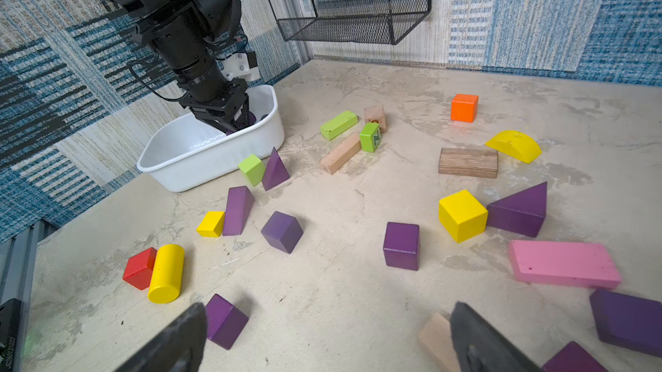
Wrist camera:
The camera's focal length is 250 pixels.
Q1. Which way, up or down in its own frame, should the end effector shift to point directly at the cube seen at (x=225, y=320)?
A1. Down

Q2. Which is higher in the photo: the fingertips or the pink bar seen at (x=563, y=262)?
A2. The pink bar seen at (x=563, y=262)

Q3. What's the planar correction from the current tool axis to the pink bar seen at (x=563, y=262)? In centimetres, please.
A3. 18.0 cm right, 5.1 cm down

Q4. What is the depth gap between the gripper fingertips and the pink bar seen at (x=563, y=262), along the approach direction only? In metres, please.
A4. 0.084 m

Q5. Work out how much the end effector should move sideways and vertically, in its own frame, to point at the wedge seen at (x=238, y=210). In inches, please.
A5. 5.0 in left, 3.8 in down

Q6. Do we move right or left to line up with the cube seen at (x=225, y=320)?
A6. Left

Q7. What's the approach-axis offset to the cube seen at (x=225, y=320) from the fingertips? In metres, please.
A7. 0.082 m

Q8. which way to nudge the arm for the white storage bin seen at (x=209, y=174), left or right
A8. Left

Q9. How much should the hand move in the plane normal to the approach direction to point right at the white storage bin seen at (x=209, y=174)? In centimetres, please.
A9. 20.4 cm left, 9.0 cm down

